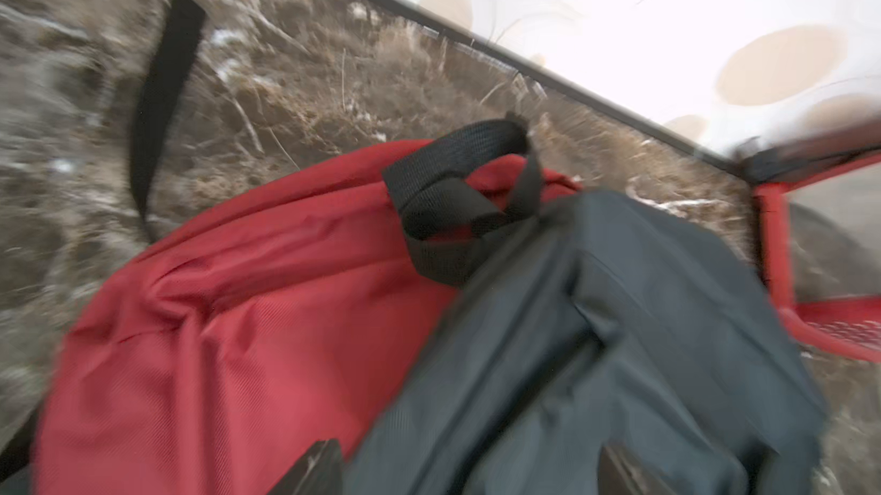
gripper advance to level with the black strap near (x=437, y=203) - 13.3 cm
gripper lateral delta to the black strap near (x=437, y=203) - 1.7 cm to the left
